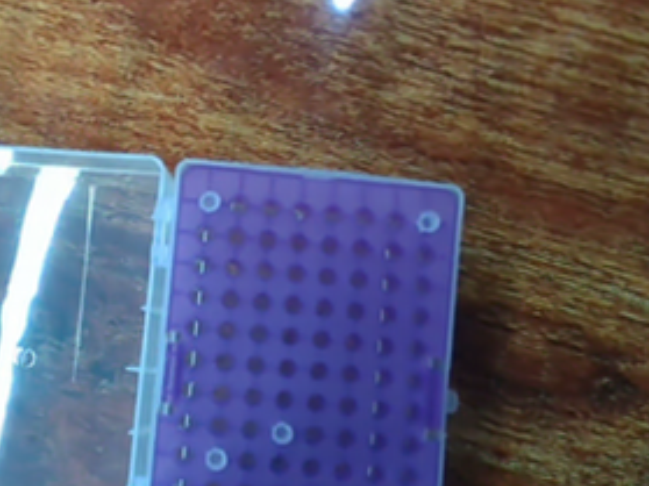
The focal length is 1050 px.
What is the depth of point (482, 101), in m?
0.347
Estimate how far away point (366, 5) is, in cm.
34.9
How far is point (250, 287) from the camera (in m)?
0.295
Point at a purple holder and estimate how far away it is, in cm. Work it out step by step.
Position in the image: (301, 438)
Edge pixels: (165, 371), (448, 398)
Size in the image = sqrt((448 - 165)^2 + (398 - 371)^2) = 284 px
Physical size: about 8.0 cm
Distance from the camera = focal length * physical size / size in the image = 1050 * 8.0 / 284 = 29.6 cm
